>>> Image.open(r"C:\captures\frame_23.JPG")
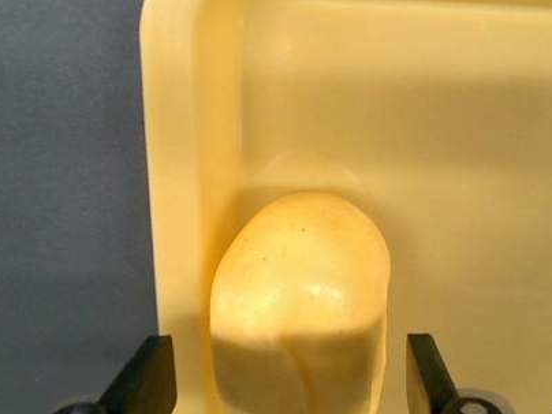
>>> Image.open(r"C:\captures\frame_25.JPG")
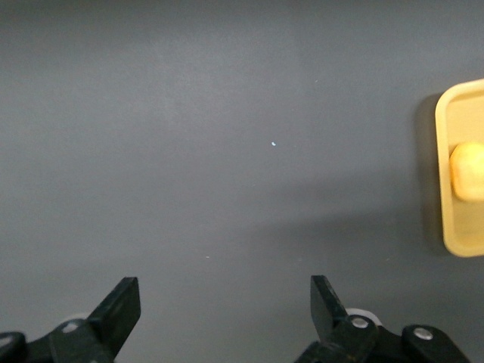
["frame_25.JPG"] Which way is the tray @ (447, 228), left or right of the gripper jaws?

right

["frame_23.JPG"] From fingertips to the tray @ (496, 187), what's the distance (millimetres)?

96

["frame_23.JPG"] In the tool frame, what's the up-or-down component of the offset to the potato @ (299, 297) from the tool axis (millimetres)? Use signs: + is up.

31

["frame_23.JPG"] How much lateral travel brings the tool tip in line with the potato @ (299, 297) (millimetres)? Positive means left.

-4

